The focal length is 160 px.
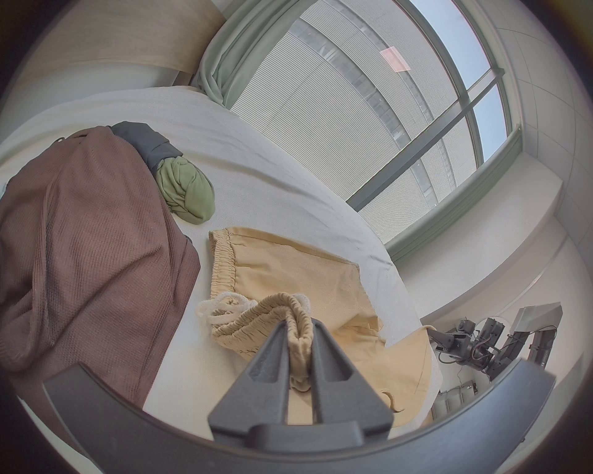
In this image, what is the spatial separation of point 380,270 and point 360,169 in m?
0.940

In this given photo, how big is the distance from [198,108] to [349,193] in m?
1.339

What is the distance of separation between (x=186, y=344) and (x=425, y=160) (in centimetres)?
184.8

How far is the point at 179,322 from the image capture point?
14.1 cm

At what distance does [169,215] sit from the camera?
0.190 metres

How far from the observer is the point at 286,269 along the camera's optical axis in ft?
0.872

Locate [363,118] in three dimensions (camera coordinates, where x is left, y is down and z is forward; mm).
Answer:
(-503, -907, 988)

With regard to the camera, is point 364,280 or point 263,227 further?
point 364,280

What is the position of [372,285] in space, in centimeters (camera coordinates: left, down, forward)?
(-29.5, 18.8, 57.4)

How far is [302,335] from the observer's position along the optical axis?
0.066 metres

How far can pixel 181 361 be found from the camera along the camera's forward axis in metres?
0.118

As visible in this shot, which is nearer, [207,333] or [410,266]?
[207,333]

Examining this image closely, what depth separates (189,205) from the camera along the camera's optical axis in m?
0.218

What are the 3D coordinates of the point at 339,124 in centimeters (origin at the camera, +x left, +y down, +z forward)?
(-32.1, -84.4, 101.8)

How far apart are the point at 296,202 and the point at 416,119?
1421 millimetres

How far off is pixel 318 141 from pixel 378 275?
1.016 metres

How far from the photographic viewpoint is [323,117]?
38.43 inches

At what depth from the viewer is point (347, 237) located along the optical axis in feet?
2.325

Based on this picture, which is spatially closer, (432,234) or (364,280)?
(364,280)

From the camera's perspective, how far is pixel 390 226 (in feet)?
5.335

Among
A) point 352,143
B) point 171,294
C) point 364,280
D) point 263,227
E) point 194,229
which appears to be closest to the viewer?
point 171,294

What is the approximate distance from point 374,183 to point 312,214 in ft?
3.505

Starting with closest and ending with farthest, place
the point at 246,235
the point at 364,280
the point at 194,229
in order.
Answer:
the point at 194,229
the point at 246,235
the point at 364,280
